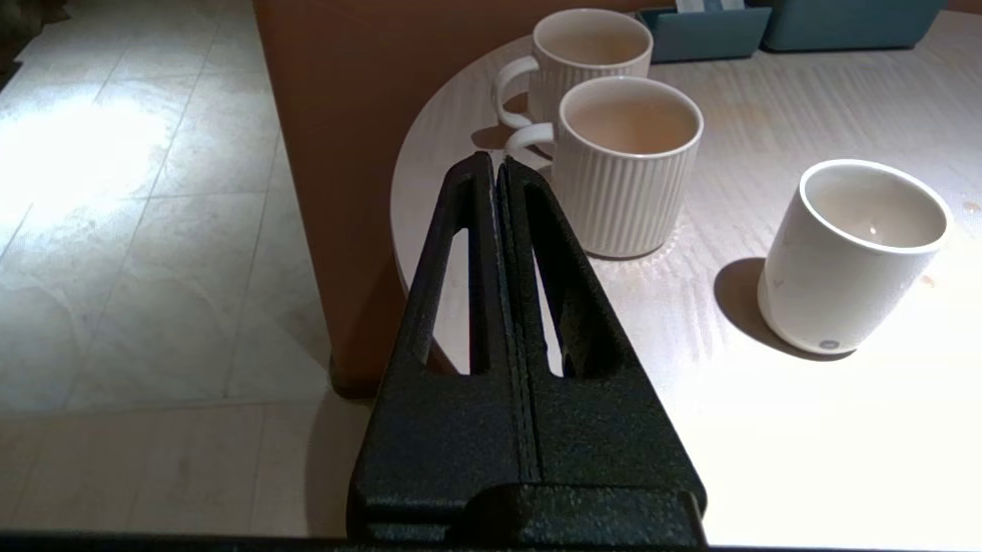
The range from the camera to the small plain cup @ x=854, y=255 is 33 centimetres.
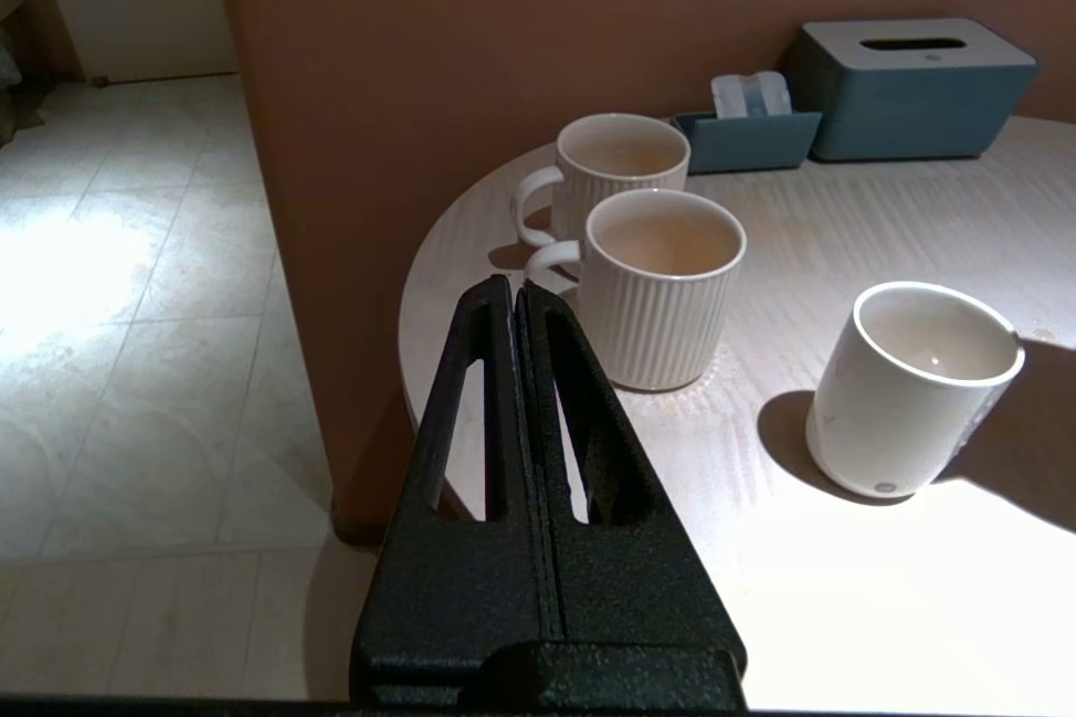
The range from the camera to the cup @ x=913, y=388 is 33 centimetres.
